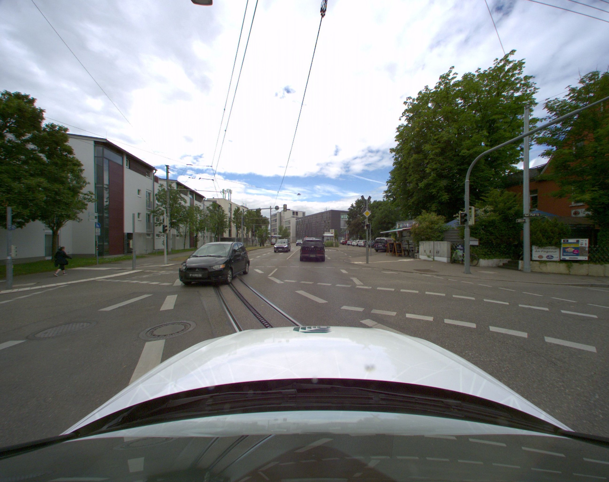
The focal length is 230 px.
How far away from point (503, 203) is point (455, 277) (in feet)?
20.1

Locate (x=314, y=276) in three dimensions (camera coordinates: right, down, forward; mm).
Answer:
(225, 1579, 9800)

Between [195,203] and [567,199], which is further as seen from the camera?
[195,203]

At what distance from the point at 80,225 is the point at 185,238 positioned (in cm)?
1486

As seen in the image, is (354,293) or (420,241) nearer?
(354,293)

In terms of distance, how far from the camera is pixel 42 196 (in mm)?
10941

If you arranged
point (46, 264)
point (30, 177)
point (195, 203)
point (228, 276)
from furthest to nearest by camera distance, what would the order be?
point (195, 203), point (46, 264), point (30, 177), point (228, 276)

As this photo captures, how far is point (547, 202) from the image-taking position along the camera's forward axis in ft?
63.2

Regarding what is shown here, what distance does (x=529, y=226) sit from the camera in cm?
1181

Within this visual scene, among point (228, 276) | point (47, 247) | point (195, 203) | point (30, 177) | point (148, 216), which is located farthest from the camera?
point (195, 203)

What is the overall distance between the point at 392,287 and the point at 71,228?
1106 inches

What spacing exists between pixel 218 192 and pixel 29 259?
56.0ft

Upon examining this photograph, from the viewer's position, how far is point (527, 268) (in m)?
11.8

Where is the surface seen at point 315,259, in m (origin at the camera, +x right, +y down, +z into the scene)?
(0.52, 1.38, 16.54)

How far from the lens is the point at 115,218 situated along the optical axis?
22937 millimetres

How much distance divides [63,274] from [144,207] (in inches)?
692

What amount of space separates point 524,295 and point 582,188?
9.52 meters

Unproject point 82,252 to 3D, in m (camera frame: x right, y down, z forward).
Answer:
(-20.97, 1.15, 21.12)

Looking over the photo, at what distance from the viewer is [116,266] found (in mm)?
17192

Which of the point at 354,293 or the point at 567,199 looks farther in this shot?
the point at 567,199

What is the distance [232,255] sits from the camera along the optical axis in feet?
29.5

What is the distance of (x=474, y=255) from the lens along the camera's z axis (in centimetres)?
1384

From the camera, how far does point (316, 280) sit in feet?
29.8
